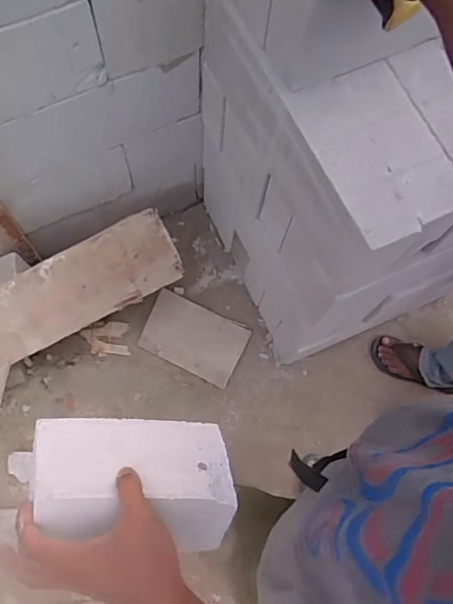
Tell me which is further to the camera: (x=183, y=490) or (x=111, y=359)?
(x=111, y=359)

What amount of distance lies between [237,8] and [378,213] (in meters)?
0.440

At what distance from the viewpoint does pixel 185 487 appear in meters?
0.490

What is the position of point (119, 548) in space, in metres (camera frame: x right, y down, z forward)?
(-0.090, 0.209, 0.416)

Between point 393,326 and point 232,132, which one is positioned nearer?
point 232,132

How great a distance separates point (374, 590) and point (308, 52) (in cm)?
77.4

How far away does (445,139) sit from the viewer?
0.875 metres

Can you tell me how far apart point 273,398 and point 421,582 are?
1.314 m

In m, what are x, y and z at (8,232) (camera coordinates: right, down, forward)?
(-0.596, -0.188, 1.381)

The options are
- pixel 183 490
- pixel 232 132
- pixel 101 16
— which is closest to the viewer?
pixel 183 490

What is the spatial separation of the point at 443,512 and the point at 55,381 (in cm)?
142.4

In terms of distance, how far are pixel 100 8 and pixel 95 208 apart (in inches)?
23.93

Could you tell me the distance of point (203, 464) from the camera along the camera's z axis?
52.5 centimetres

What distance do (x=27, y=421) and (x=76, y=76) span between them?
38.90 inches

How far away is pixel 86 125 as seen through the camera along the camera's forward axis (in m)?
1.197

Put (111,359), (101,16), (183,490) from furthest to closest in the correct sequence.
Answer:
1. (111,359)
2. (101,16)
3. (183,490)

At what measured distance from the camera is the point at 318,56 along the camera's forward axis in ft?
2.778

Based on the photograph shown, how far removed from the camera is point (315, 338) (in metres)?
1.294

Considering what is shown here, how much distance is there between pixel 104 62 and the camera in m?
1.058

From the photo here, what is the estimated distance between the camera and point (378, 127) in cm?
86.3

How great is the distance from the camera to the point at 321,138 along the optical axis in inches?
32.91

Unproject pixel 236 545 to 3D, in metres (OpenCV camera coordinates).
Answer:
(0.014, 0.350, 0.714)

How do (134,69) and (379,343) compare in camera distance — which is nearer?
(134,69)
